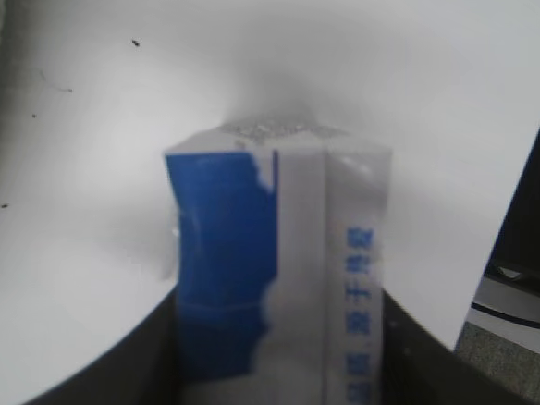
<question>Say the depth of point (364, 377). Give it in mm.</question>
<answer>About 86 mm</answer>
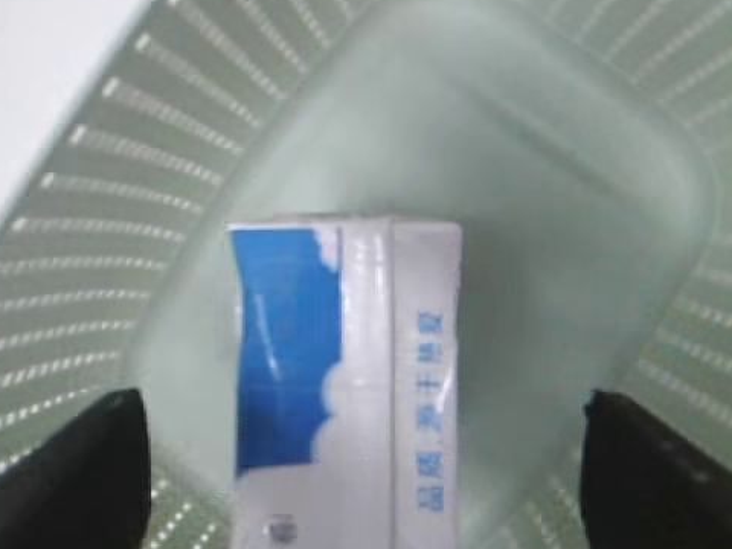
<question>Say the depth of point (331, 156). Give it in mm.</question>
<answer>About 259 mm</answer>
